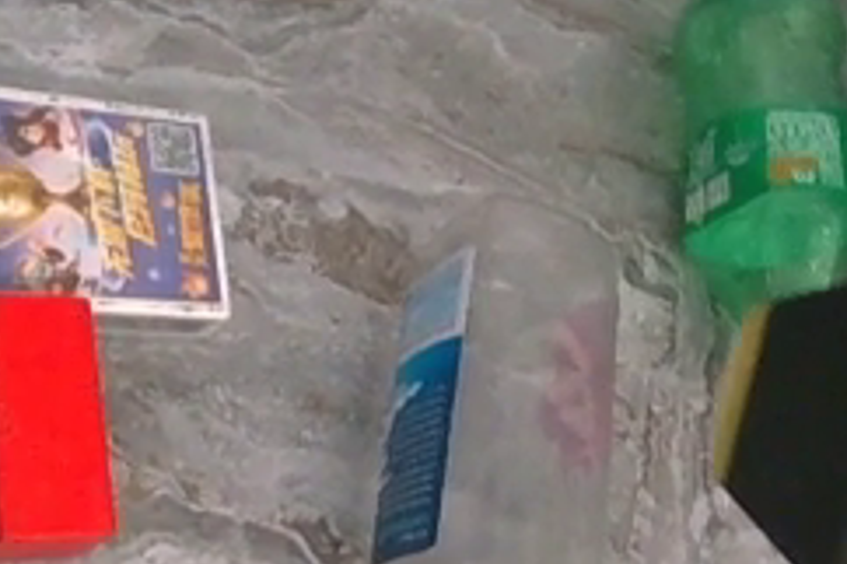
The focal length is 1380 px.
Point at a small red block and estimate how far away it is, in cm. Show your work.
Position in the image: (22, 373)
Edges: (17, 295), (46, 556)
Apparent size = sqrt((46 - 17)^2 + (556 - 295)^2) = 263 px
True size ≈ 6.3 cm
Depth = focal length * true size / apparent size = 1380 * 6.3 / 263 = 33.1 cm
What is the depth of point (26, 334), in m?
0.33
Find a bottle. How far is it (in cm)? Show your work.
Position in the image: (491, 530)
Edges: (384, 479), (603, 507)
Apparent size = sqrt((603 - 384)^2 + (507 - 479)^2) = 221 px
True size ≈ 6.0 cm
Depth = focal length * true size / apparent size = 1380 * 6.0 / 221 = 37.5 cm
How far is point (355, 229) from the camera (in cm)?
42.2
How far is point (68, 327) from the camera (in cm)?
33.1
